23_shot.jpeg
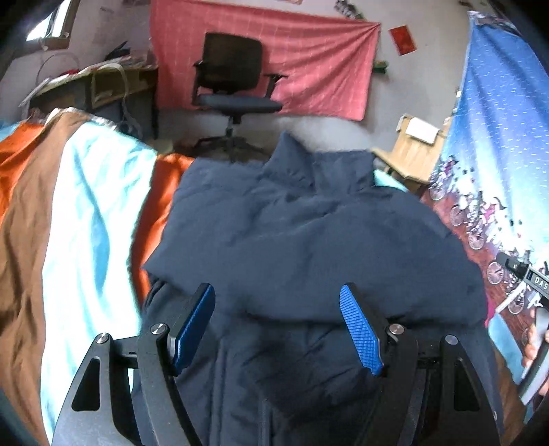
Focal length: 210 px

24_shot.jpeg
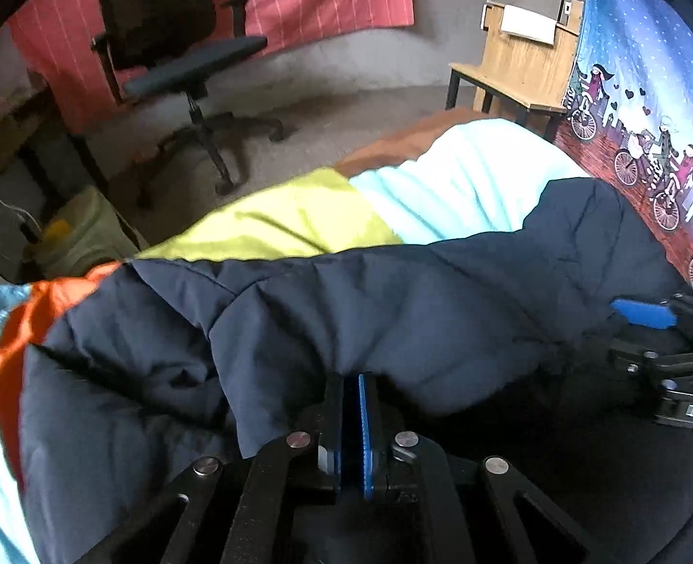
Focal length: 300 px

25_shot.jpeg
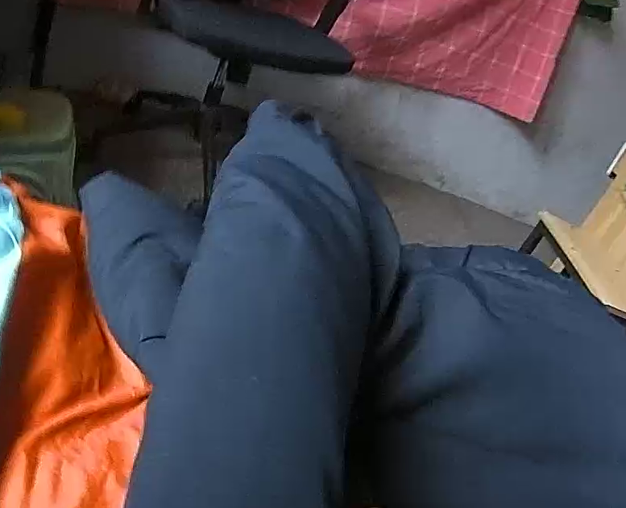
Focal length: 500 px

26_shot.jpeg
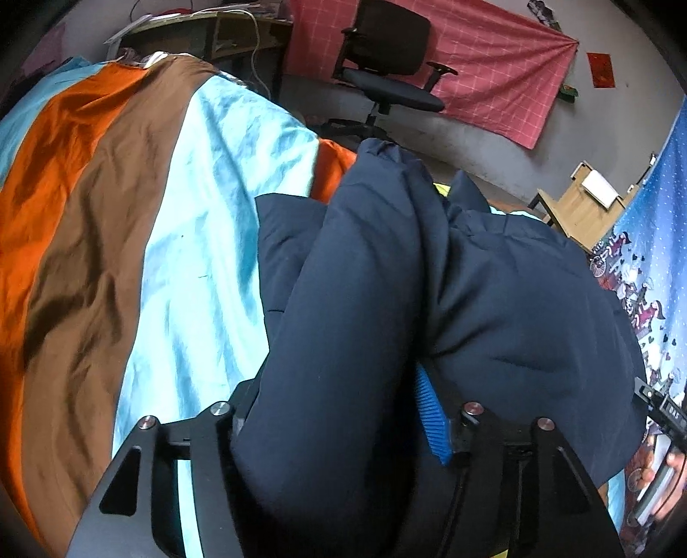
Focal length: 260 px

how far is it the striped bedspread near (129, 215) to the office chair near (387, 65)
150.8 centimetres.
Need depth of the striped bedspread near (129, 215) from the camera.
22.3 centimetres.
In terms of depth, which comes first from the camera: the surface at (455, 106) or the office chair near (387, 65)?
The office chair near (387, 65).
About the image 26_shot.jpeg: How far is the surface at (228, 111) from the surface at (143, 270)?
24.5 centimetres.
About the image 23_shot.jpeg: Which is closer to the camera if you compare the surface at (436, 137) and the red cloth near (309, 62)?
The surface at (436, 137).
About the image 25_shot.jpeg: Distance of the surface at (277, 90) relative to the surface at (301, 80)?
9.6 centimetres.
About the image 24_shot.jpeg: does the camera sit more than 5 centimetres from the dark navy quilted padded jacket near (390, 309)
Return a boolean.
True
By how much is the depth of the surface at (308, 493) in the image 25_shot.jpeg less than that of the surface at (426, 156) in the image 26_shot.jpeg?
159.7 centimetres.
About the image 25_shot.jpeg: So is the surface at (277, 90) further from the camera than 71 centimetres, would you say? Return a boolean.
True
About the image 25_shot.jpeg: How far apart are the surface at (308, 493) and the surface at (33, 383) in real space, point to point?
25.5 centimetres.
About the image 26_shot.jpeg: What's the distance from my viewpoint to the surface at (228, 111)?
28.2 centimetres.
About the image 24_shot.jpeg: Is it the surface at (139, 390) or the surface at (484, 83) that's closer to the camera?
The surface at (139, 390).
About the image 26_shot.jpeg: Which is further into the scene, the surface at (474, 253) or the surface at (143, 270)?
The surface at (143, 270).
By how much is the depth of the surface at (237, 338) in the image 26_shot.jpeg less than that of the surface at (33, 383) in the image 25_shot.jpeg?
5.4 centimetres.
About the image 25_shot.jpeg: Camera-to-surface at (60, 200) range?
78.3 centimetres.
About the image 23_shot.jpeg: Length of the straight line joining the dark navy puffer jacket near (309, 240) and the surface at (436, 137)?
133.5 centimetres.
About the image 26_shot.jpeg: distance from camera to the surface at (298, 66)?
110.3 centimetres.
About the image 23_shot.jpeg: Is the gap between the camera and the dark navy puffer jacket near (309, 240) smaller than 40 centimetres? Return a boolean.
True
